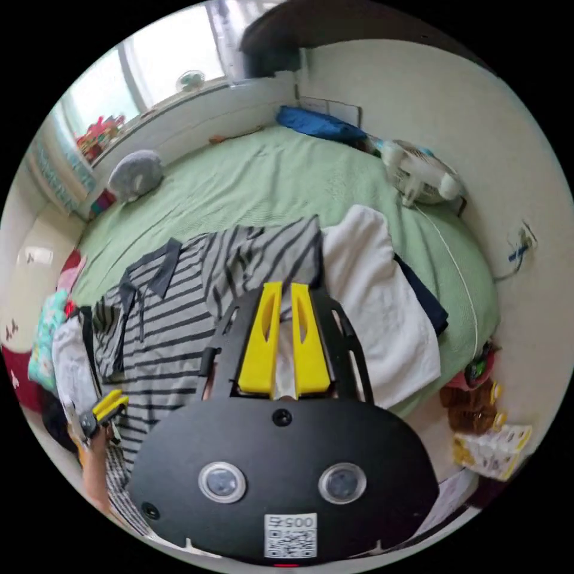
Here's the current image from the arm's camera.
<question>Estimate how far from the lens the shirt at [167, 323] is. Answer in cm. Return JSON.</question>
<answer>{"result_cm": 30.4}</answer>
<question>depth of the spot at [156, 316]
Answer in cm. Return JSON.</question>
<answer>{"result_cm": 31.7}</answer>
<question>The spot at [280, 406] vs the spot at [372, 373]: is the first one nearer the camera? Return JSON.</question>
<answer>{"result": true}</answer>
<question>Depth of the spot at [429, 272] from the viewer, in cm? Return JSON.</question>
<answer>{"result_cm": 26.9}</answer>
